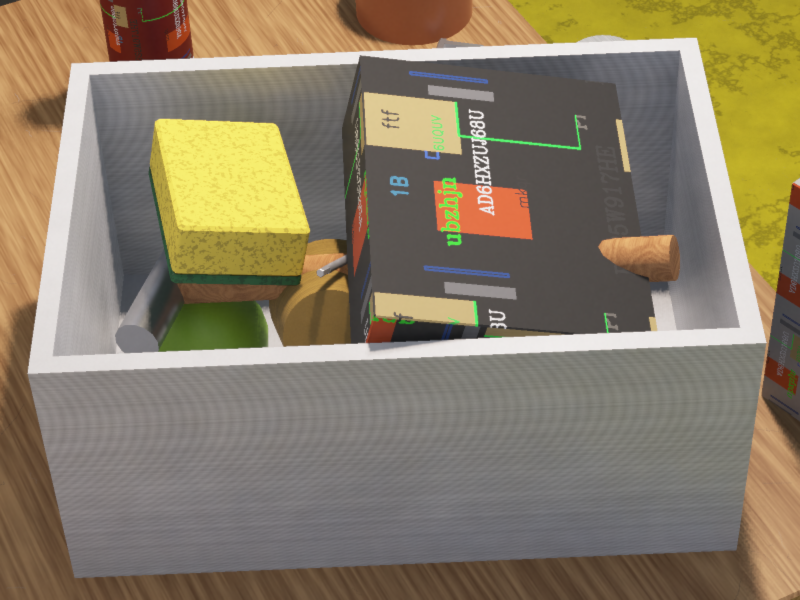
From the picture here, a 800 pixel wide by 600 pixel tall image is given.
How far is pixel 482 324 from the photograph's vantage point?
1030 millimetres

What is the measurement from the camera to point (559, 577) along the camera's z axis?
113.0 centimetres

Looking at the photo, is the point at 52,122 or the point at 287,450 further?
the point at 52,122

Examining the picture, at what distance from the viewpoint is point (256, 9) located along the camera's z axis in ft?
5.016

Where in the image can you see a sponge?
[227,203]

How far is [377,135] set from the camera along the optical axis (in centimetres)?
110.4

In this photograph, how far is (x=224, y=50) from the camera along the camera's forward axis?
58.77 inches

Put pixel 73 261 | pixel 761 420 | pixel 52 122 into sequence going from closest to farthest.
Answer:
pixel 73 261
pixel 761 420
pixel 52 122

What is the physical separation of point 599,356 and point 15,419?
1.311 ft

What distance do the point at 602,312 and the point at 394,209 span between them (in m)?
0.125

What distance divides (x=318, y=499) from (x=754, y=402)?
0.799 ft

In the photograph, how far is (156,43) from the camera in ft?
4.527

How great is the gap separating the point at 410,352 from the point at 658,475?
0.168 metres

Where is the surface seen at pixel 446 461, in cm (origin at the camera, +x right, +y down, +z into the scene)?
(2.5, 8.8, 107.9)

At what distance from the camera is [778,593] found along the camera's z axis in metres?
1.118

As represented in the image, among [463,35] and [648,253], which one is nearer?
[648,253]

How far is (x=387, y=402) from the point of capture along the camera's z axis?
104.5cm

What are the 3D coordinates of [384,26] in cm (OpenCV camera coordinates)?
(-1.2, -20.4, 148.6)
